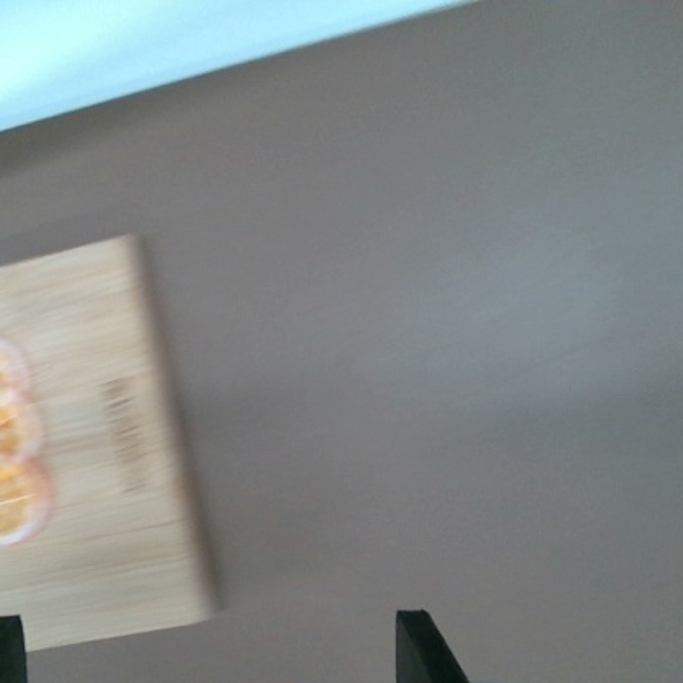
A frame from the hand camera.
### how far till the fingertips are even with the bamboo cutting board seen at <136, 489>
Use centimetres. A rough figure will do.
22

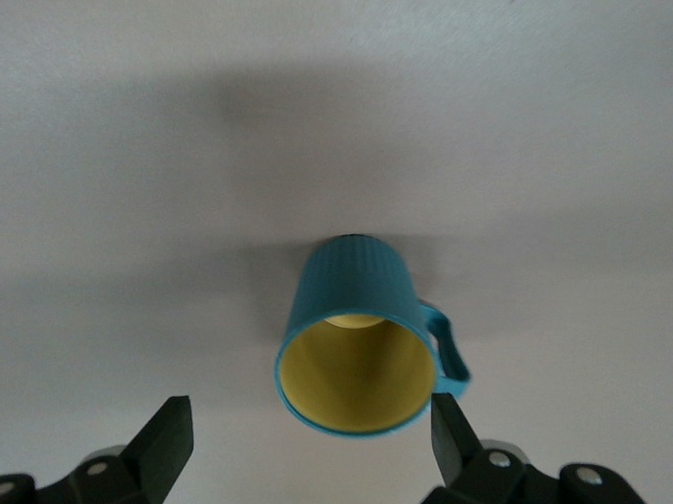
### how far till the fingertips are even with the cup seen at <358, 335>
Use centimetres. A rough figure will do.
13

